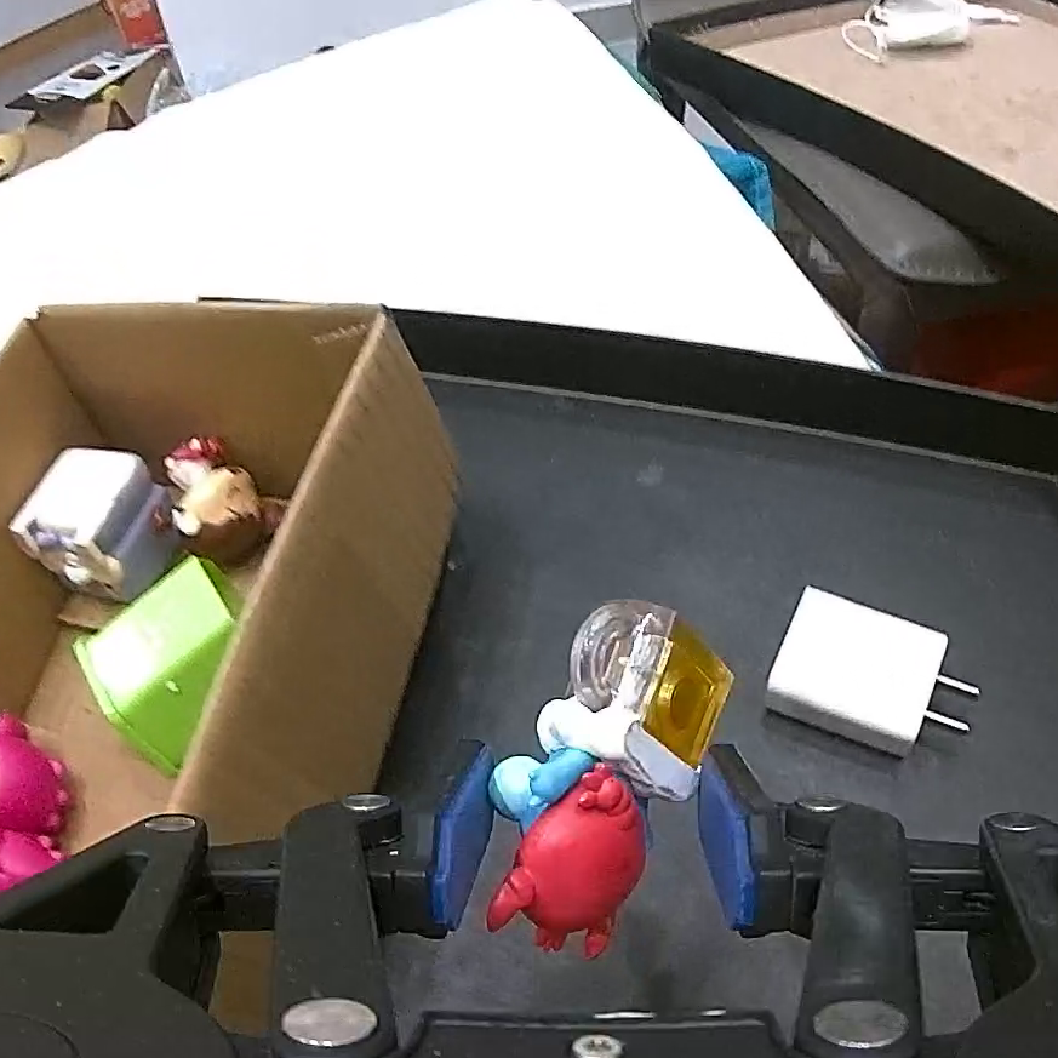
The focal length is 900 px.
To slip past the white charger without contact, should the gripper travel along the right or left part of the frame?
left
Suppose a robot drags the white charger a little to the left. Relative to the image, is that away from the centre or toward the centre?
toward the centre
To fix the centring error on the black tray at (812,522), should the camera be rotated right or left?
right
